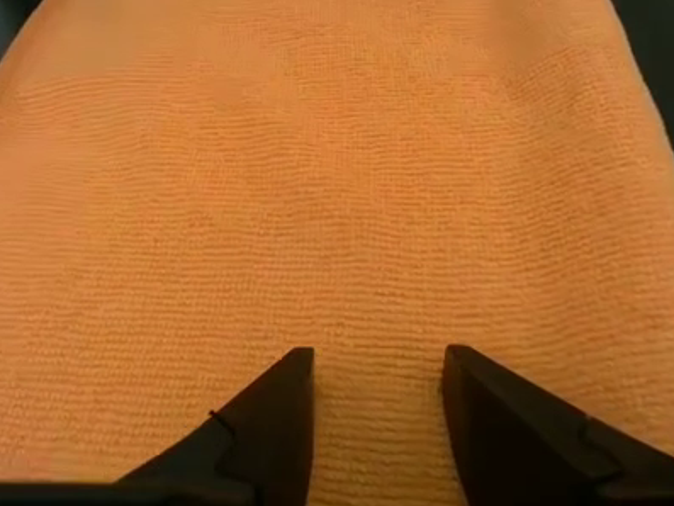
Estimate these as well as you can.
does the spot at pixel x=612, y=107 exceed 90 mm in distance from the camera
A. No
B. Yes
B
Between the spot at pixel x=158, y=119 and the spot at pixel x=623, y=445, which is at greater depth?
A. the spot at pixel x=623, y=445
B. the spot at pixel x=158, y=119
B
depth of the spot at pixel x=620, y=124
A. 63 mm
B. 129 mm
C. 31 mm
B
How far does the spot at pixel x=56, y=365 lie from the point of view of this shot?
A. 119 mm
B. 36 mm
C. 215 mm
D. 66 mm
A
